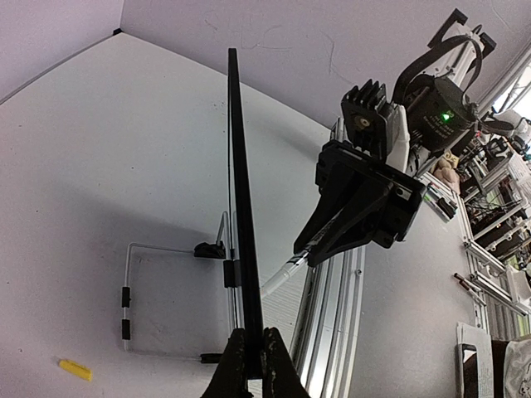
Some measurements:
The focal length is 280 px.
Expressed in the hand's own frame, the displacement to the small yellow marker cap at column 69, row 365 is 227 millimeters to the left, 203 millimeters down and 67 millimeters forward.
